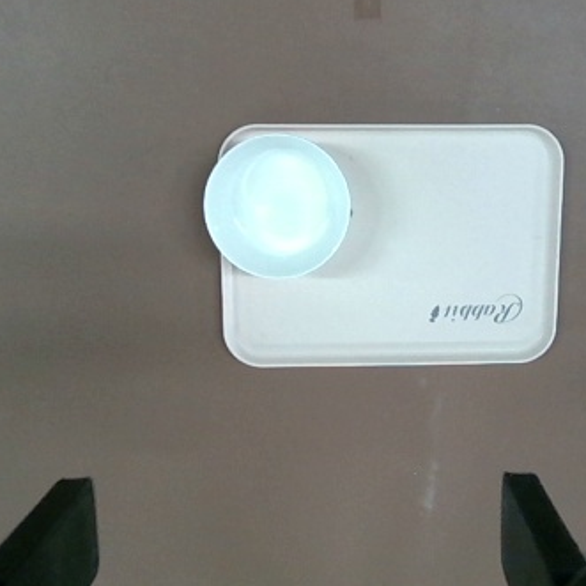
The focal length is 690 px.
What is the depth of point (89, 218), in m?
0.607
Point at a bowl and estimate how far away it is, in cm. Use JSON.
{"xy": [278, 199], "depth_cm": 59.4}
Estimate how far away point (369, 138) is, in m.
0.607
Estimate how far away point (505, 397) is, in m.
0.649
